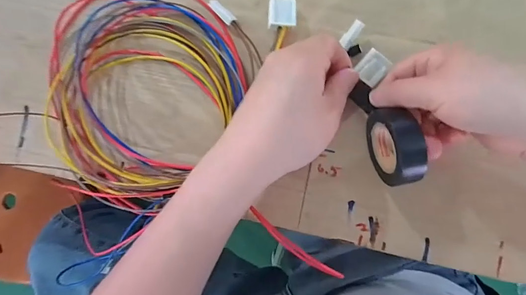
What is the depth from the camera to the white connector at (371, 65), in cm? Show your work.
Edges: (384, 55), (361, 81)
True size across the view ~ 2.7 cm
Size in pixels = sqrt((384 - 361)**2 + (81 - 55)**2) = 35 px
Focal length ~ 320 px
Distance from the camera = focal length * true size / size in pixels = 320 * 2.7 / 35 = 24.7 cm
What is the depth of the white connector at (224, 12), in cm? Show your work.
Edges: (210, 0), (232, 23)
True size across the view ~ 2.8 cm
Size in pixels = sqrt((232 - 210)**2 + (23 - 0)**2) = 32 px
Distance from the camera = focal length * true size / size in pixels = 320 * 2.8 / 32 = 28.0 cm
